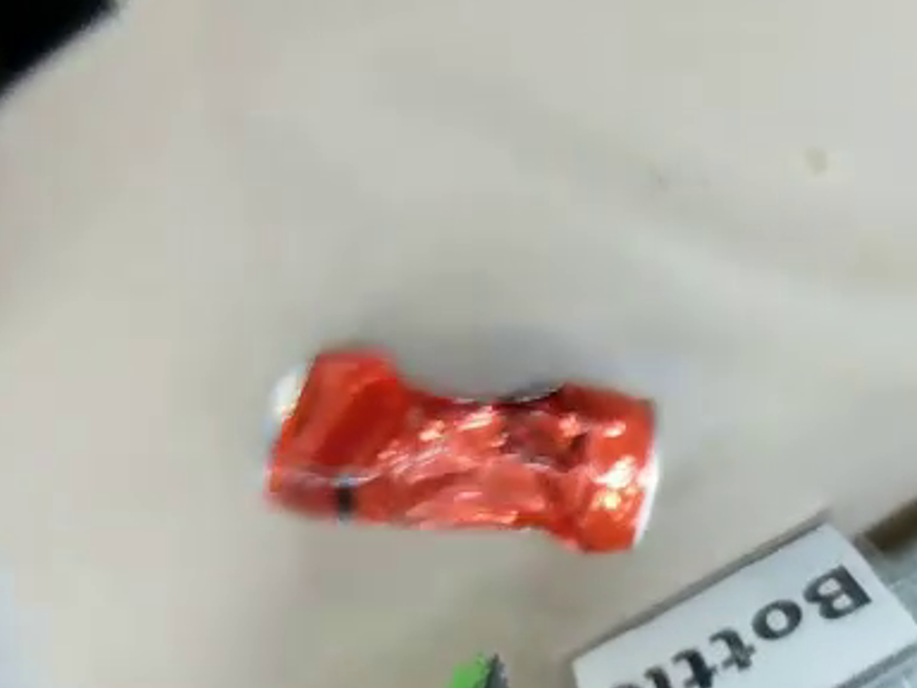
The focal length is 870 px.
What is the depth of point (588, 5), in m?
0.29
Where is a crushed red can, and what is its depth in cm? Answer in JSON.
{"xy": [373, 450], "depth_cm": 26.5}
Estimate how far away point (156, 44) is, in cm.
28.7
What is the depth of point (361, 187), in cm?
29.7
